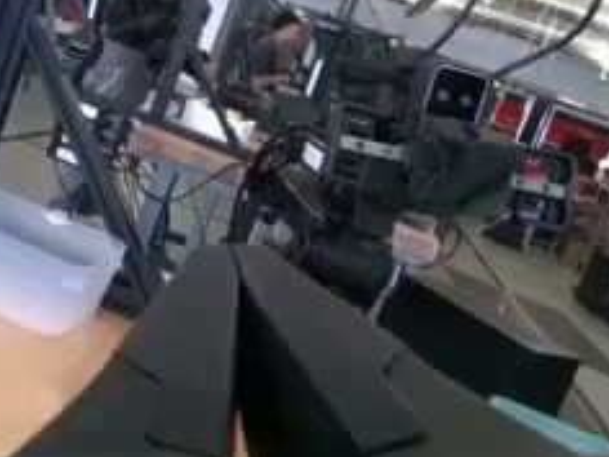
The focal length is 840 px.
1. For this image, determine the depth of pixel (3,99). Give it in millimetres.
About 780 millimetres from the camera.
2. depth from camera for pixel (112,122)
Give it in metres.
I'd say 2.352 metres.
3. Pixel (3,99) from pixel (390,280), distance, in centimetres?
roughly 41.1 centimetres
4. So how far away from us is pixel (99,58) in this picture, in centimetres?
Its depth is about 239.4 centimetres.
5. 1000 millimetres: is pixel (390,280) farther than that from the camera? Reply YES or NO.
NO
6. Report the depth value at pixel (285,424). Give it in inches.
Roughly 3.4 inches from the viewpoint.
